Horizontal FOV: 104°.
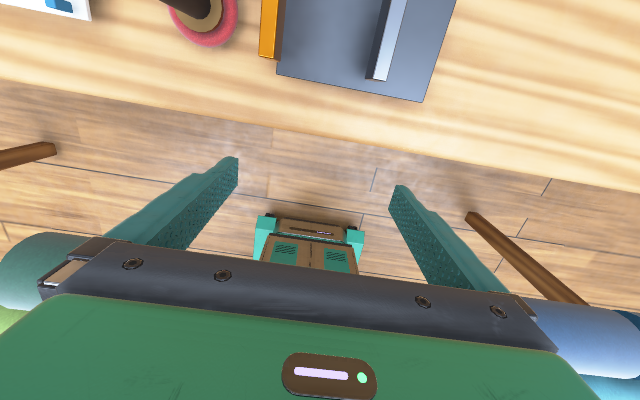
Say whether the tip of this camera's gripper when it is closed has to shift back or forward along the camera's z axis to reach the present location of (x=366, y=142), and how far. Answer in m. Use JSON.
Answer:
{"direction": "forward", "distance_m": 0.231}

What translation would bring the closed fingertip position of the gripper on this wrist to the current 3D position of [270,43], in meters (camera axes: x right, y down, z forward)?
(-0.051, -0.158, 0.064)

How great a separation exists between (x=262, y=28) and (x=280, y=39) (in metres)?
0.04

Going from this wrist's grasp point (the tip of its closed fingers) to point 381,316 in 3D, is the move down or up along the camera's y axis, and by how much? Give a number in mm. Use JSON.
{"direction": "down", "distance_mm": 44}

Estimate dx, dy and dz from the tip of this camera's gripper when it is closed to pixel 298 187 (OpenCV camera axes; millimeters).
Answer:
(-107, -51, 1064)

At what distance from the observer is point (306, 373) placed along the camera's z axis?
4.9 cm

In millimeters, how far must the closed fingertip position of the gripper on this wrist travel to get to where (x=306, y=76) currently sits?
221

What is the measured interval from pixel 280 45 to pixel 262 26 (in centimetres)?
4.3

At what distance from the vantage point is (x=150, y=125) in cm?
113.9

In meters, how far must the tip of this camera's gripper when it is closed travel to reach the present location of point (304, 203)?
1.11

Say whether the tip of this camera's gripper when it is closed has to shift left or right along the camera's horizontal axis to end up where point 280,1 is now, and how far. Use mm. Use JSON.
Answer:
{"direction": "left", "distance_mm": 39}

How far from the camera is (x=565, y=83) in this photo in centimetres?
39.7

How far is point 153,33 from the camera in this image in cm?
36.7

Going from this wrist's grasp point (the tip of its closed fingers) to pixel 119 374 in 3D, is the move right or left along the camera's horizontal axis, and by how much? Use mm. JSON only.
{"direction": "left", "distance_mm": 32}

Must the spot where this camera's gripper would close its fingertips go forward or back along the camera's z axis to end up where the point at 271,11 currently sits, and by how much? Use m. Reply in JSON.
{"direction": "forward", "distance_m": 0.052}

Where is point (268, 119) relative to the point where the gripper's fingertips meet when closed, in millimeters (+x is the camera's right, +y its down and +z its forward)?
(-84, -122, 211)

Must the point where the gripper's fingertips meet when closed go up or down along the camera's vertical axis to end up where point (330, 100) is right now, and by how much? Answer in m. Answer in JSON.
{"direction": "up", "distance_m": 0.149}

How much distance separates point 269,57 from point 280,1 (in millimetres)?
55

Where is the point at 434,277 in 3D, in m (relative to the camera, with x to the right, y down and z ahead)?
(0.060, 0.041, 0.131)

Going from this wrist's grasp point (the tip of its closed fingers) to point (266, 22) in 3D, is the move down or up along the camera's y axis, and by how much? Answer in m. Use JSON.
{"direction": "up", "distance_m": 0.175}
